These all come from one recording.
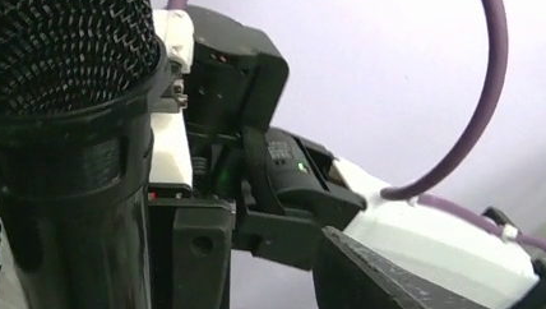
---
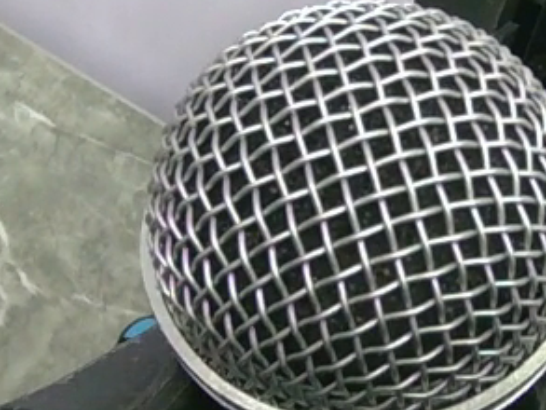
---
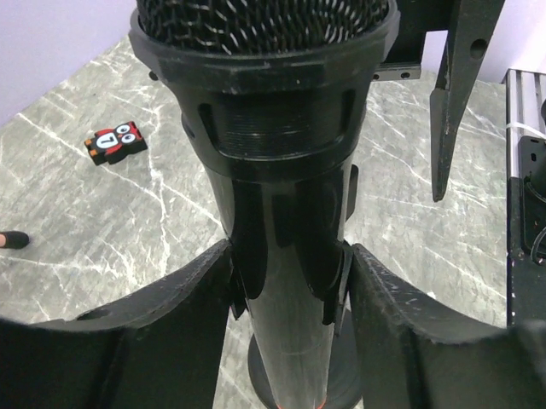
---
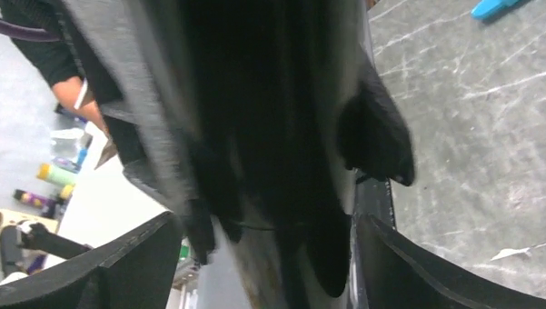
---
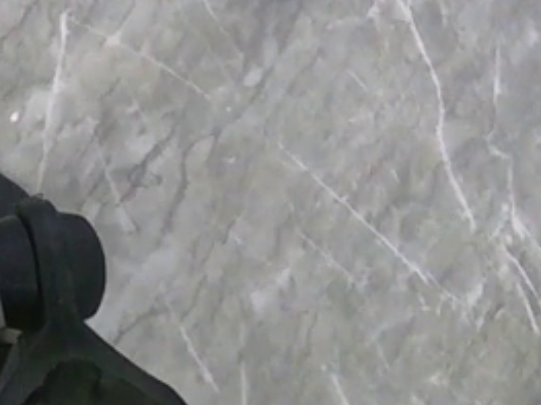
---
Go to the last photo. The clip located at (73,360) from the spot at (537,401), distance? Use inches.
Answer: Estimated: 12.8 in.
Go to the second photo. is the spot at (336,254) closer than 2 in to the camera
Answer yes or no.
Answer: No
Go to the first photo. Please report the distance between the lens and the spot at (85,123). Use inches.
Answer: Maybe 4.1 in.
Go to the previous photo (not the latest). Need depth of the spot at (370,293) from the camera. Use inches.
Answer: The depth is 4.6 in.
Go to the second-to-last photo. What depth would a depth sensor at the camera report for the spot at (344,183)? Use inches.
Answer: 3.6 in or so.
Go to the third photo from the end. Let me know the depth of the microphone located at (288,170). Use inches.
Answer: It's 3.2 in away.
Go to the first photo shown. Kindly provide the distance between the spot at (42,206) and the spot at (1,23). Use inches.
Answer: Close to 1.6 in.
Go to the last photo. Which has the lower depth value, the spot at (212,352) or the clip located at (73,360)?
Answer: It looks like the clip located at (73,360) is nearer.
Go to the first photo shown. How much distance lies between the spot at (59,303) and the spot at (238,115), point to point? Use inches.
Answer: About 6.8 in apart.
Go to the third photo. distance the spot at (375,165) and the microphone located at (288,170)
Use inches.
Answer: That's roughly 16.5 in.
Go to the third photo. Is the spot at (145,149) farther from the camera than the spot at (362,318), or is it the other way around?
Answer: The spot at (145,149), by depth.
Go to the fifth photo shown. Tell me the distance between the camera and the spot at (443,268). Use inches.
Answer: Roughly 16.1 in.
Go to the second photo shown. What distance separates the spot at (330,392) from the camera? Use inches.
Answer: Maybe 3.5 in.
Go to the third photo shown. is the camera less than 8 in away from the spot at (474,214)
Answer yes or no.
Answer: No
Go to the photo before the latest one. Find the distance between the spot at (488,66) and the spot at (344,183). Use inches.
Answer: I'd say 17.6 in.
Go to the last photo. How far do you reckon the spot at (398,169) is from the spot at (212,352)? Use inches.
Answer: The distance is about 4.5 in.
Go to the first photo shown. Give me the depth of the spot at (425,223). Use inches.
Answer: Estimated at 15.5 in.
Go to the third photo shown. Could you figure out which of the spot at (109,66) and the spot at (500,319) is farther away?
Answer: The spot at (109,66) is further away.
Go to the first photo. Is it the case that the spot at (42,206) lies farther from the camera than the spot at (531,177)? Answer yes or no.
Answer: No
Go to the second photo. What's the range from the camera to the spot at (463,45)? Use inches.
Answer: Approximately 3.6 in.
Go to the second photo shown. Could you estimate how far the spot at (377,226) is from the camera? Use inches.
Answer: Depth: 3.3 in.
